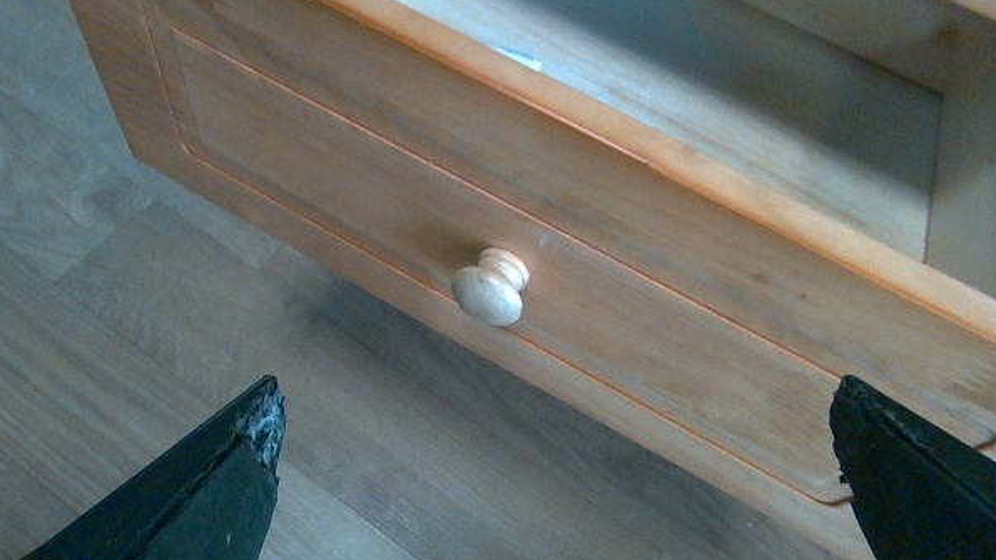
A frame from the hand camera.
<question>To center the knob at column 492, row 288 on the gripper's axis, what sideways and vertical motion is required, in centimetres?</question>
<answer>0.9 centimeters to the left, 4.9 centimeters down</answer>
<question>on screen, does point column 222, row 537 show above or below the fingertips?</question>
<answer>below</answer>
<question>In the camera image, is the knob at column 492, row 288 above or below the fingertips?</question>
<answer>above</answer>
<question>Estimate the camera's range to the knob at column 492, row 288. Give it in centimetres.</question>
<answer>approx. 21.3 centimeters</answer>
